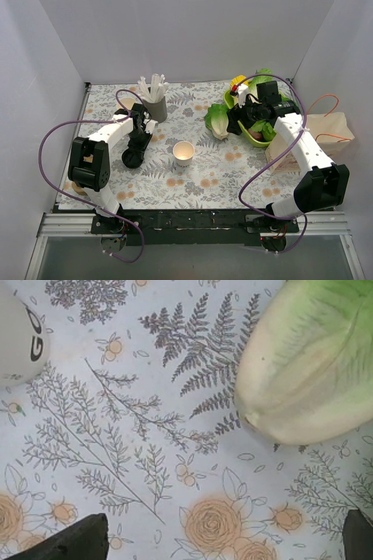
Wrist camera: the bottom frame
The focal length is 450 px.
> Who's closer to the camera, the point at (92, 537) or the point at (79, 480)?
point at (92, 537)
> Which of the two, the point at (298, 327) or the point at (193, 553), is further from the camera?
point at (193, 553)
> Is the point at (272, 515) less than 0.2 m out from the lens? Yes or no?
no
